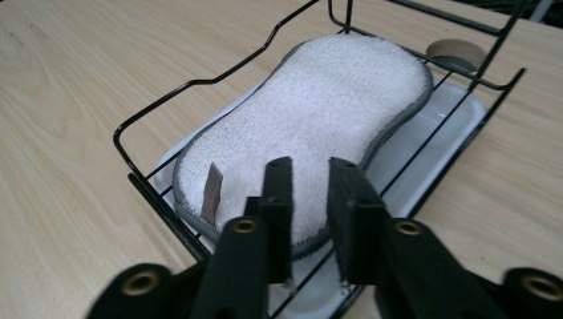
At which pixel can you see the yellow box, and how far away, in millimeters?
Not in view.
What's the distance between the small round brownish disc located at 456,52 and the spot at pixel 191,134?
Around 244 millimeters.
